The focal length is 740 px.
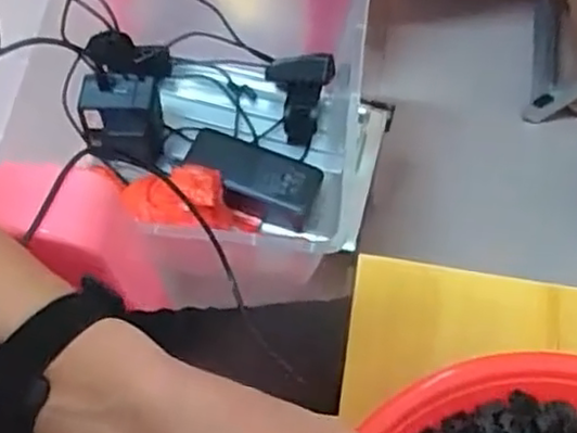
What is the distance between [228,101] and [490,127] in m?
0.46

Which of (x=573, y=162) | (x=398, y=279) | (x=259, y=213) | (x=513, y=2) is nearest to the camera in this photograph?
(x=398, y=279)

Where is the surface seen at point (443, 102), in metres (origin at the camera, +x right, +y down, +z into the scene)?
(0.231, -0.170, 1.106)

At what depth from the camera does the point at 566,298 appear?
401 millimetres

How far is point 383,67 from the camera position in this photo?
3.639 feet

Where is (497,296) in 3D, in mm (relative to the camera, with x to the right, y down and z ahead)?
(113, 43, 401)

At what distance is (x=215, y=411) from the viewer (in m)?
0.26

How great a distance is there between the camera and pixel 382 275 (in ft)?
1.32

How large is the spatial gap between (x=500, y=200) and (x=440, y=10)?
17.29 inches

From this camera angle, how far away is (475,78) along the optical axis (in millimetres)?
1083

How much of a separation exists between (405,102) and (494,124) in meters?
0.14

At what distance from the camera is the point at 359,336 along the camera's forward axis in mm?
406

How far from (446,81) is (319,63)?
37.4 centimetres

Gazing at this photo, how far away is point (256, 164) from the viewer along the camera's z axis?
0.71 m

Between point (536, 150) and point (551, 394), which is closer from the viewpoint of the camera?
point (551, 394)

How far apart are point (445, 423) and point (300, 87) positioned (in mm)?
513

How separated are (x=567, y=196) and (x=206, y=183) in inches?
24.87

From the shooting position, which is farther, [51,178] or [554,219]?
[554,219]

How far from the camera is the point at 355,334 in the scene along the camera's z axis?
40.7cm

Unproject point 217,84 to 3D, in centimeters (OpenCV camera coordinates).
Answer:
(-7.9, -14.6, 81.9)

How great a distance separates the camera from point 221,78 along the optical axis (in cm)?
81.8

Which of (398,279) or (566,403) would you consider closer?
(566,403)

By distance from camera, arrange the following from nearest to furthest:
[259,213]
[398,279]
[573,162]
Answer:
1. [398,279]
2. [259,213]
3. [573,162]
